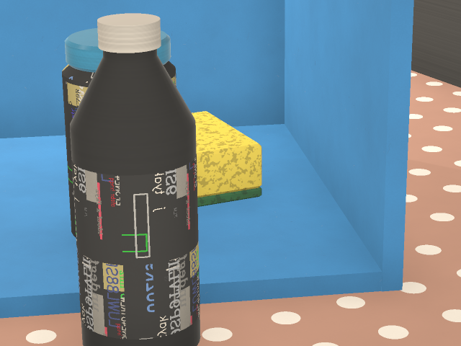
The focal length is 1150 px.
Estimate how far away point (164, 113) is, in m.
0.54
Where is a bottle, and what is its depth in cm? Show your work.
Position in the image: (135, 195)
Endpoints: (72, 182), (196, 178)
Span in pixels = √((196 − 72)² + (182 − 178)²) = 124 px
Actual span ≈ 6.0 cm
Distance = focal length × actual span / span in pixels = 1150 × 6.0 / 124 = 55.6 cm
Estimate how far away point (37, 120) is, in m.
0.90
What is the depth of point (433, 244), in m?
0.72
